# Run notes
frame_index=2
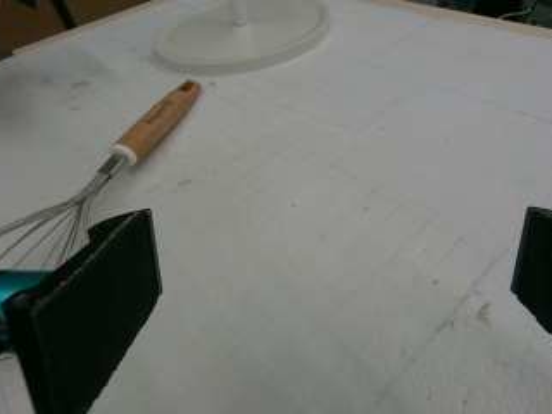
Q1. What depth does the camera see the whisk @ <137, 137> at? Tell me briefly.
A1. Maybe 0.274 metres.

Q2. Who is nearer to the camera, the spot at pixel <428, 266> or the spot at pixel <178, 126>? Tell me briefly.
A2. the spot at pixel <428, 266>

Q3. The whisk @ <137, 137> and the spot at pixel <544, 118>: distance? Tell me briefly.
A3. About 0.280 metres.

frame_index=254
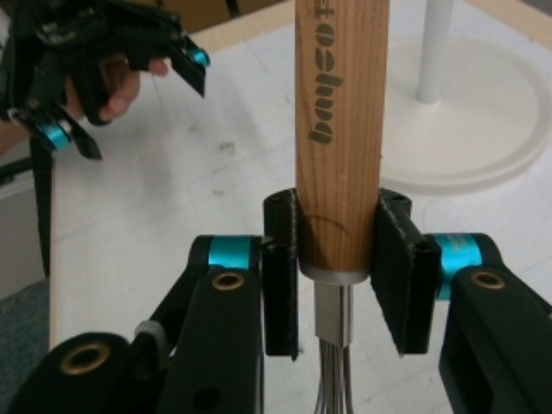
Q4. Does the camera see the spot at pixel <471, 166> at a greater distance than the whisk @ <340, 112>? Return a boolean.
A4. True

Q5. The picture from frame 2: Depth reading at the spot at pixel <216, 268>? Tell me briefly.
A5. 0.196 metres or so.

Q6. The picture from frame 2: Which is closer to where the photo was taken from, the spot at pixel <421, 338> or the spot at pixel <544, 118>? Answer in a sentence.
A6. The spot at pixel <421, 338> is nearer the lens.

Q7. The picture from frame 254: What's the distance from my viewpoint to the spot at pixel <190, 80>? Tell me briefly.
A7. 0.304 metres from the camera.

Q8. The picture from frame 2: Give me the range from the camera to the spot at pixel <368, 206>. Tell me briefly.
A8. Close to 0.208 metres.

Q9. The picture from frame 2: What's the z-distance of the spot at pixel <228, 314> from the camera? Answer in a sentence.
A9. The camera is 0.174 metres from the spot at pixel <228, 314>.

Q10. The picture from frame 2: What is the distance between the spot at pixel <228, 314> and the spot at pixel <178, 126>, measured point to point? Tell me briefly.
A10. About 0.189 metres.

